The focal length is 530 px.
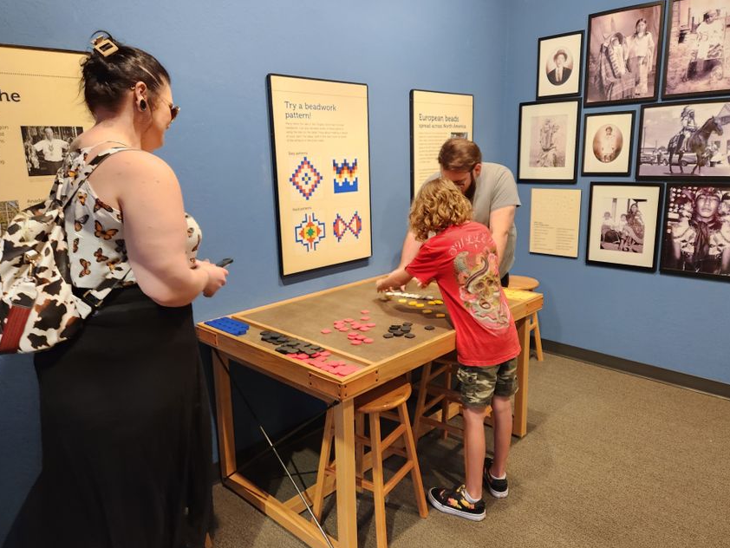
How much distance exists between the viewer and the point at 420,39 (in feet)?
9.57

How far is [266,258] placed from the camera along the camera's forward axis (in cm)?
237

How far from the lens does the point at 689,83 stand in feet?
9.19

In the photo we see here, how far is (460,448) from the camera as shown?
8.36 feet

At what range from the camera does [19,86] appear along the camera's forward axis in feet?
5.36

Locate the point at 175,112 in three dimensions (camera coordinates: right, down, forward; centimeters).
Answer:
(-48, -41, 135)

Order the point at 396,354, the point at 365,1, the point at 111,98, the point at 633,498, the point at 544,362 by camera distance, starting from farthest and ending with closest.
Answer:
the point at 544,362, the point at 365,1, the point at 633,498, the point at 396,354, the point at 111,98

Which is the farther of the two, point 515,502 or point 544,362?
point 544,362

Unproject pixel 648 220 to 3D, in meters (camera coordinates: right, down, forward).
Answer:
(1.67, -0.31, 3.06)

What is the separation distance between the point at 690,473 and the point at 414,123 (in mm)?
2160

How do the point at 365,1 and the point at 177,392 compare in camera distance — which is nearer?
the point at 177,392

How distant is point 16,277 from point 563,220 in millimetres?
3091

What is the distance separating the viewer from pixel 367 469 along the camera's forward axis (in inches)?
92.9

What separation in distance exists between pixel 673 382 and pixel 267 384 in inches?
94.0

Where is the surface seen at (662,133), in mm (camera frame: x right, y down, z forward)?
(1680, -790, 2936)

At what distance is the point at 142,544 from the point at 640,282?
295 cm

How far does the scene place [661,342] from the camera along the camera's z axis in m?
3.12

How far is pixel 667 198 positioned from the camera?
9.79 ft

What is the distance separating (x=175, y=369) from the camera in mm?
1312

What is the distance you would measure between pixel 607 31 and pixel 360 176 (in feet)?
5.69

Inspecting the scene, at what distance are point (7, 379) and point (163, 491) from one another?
79 centimetres

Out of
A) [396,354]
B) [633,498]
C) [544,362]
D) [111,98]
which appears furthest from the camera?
[544,362]

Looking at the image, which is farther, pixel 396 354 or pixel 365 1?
pixel 365 1
